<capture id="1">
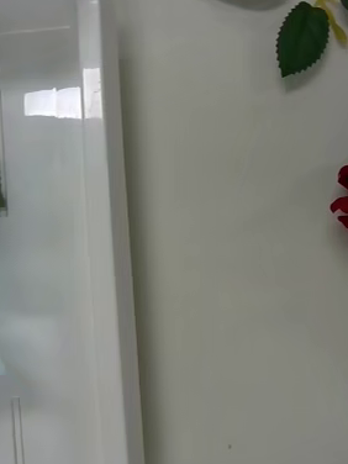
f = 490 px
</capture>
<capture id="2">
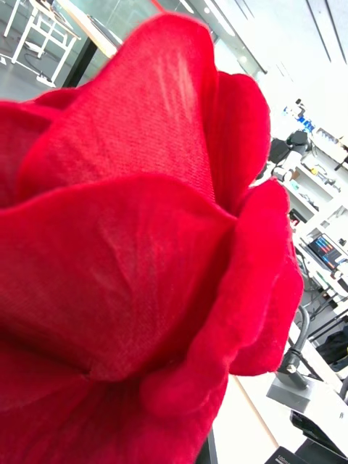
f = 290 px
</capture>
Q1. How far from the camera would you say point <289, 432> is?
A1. Around 0.614 m.

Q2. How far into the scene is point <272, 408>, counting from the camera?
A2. Around 0.643 m.

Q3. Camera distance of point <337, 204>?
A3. Around 4.713 m.

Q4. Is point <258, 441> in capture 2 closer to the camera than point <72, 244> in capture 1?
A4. No.

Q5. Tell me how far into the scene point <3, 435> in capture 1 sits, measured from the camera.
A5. Around 0.275 m.

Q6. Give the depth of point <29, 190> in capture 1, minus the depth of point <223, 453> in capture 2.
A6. -0.194 m.

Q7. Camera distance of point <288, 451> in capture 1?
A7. Around 0.263 m.

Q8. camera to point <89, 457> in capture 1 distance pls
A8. Around 0.268 m.

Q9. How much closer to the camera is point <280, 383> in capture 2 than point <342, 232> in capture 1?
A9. 0.087 m.

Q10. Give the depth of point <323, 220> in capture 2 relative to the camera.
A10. Around 4.813 m.

